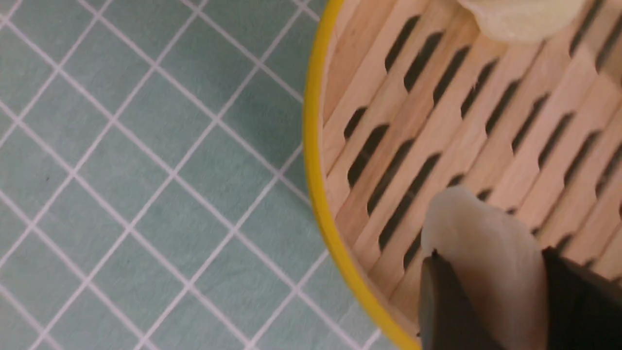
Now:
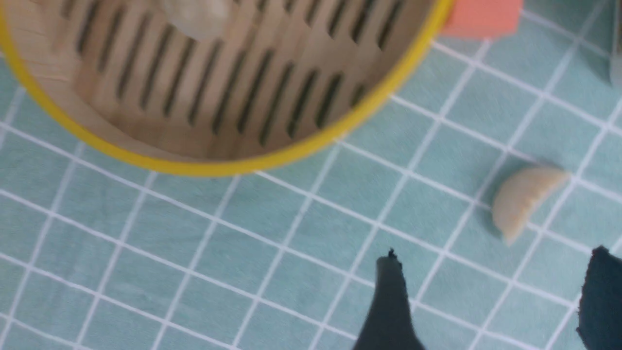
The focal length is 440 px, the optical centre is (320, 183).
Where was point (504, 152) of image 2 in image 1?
out of view
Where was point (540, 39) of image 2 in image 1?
out of view
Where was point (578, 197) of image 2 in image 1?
out of view
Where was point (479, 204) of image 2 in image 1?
out of view
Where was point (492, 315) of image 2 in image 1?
out of view
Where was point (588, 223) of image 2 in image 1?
out of view
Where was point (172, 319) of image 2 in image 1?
out of view
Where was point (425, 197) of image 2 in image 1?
out of view
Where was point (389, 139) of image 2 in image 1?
out of view
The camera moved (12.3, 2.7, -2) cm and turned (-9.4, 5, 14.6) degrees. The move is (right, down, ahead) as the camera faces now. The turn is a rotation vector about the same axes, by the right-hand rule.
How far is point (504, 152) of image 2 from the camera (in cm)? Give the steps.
In image 1: out of view, so can't triangulate
Depth by eye ≈ 27.6 cm
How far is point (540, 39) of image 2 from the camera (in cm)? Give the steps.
In image 1: out of view, so can't triangulate
Depth by eye ≈ 26.6 cm
